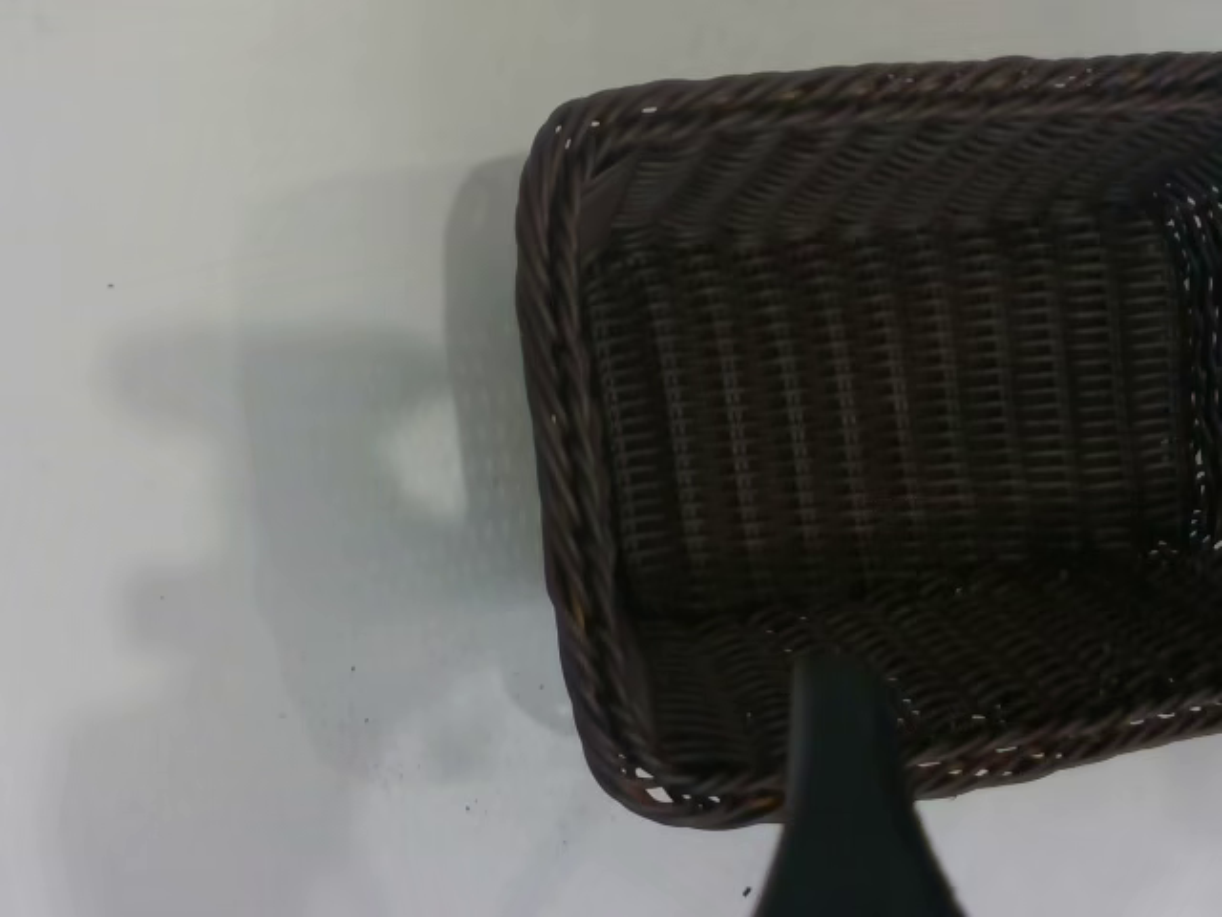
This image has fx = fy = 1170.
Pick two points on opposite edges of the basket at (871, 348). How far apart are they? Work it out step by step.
Physical size: about 18.4 cm
Edges: (864, 68), (891, 697)
Apparent size = sqrt((891 - 864)^2 + (697 - 68)^2) = 630 px
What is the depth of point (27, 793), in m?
0.367
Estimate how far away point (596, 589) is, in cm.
31.6
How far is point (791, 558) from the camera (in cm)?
41.6
